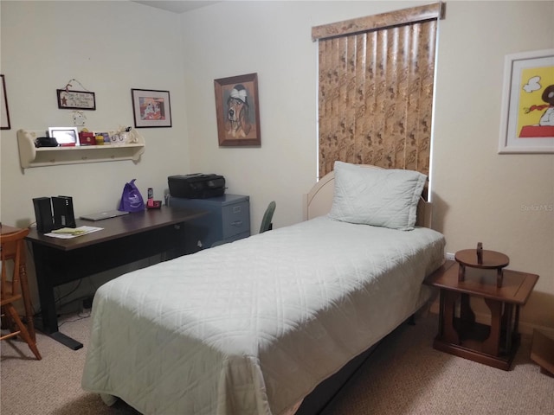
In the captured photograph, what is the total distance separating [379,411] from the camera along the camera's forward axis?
188 cm

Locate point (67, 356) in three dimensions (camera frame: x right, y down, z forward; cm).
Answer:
(-127, 91, 242)

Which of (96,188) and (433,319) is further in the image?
(96,188)

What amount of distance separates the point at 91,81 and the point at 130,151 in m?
0.64

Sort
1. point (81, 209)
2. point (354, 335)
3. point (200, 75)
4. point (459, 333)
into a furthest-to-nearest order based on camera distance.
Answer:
point (200, 75) > point (81, 209) > point (459, 333) > point (354, 335)

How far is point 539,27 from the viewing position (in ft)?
7.39

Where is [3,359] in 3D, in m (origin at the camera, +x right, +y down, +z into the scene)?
(-1.64, 0.91, 2.39)

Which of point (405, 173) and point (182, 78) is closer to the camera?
point (405, 173)

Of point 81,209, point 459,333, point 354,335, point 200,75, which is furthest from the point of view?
point 200,75

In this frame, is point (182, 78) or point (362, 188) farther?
point (182, 78)

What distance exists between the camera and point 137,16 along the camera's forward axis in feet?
11.4

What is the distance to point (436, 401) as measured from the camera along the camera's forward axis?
1.94 m

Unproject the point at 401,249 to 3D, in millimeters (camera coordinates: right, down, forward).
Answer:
(688, 233, 2213)

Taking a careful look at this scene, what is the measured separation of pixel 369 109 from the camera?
2912 millimetres

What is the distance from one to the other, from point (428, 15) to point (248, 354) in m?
2.35

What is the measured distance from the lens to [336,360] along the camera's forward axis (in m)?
1.68

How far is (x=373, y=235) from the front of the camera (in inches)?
95.4

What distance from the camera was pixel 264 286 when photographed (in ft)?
5.53

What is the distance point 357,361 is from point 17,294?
1.97 meters

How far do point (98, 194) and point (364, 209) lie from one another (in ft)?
7.14

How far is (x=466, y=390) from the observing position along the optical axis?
6.62 ft

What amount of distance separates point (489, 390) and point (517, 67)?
180 centimetres

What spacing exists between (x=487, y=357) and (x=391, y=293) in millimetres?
718
